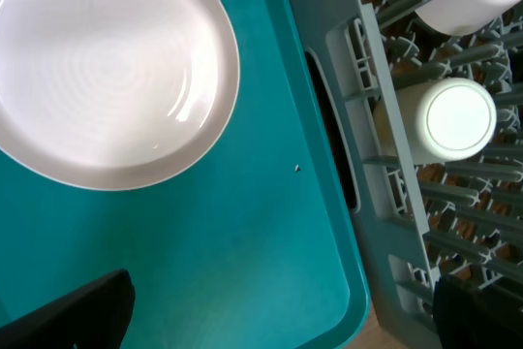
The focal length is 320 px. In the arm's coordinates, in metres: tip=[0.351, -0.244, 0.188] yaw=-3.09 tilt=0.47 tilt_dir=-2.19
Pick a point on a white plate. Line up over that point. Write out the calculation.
White plate: at (106, 76)
Spot straight below the gripper: (217, 193)
Gap right in the picture ≈ -0.084 m
Gap up in the picture ≈ 0.095 m
Picture right, in the arm's axes = (cos(yaw), sin(yaw)) = (cos(-3.09), sin(-3.09)) = (-0.999, -0.052)
Picture up, in the arm's axes = (-sin(yaw), cos(yaw)) = (0.052, -0.999)
Move = gap right × picture right + gap up × picture up = -0.084 × (-0.999, -0.052) + 0.095 × (0.052, -0.999) = (0.089, -0.091) m
Target = tip + move = (0.351, -0.244) + (0.089, -0.091) = (0.440, -0.335) m
Distance to move = √(0.089² + (-0.091)²) = 0.127 m
Already lined up (within 0.02 m)? 0.127 ≥ 0.02, so no
